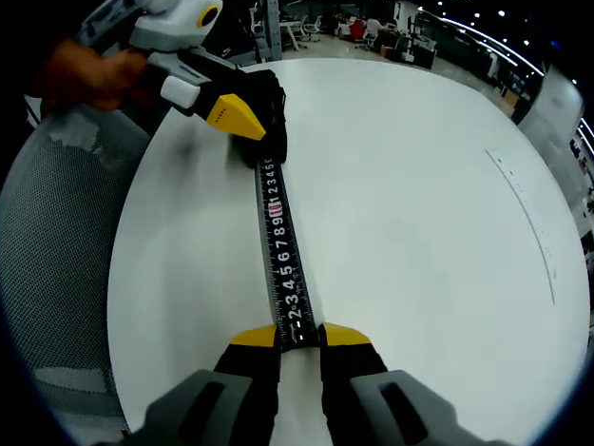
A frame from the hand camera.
Q: depth of the surface at (471, 271)
I need it in mm.
A: 132 millimeters.
Q: Which sits in front relative to the camera, the surface at (340, 278) or the surface at (350, 118)?
A: I'd say the surface at (340, 278).
Q: The surface at (391, 275) or the surface at (272, 171): which one is farther away from the camera?
A: The surface at (272, 171) is deeper.
Q: Give me the range from the camera to the surface at (433, 141). I need it in mm.
A: Maybe 225 millimeters.
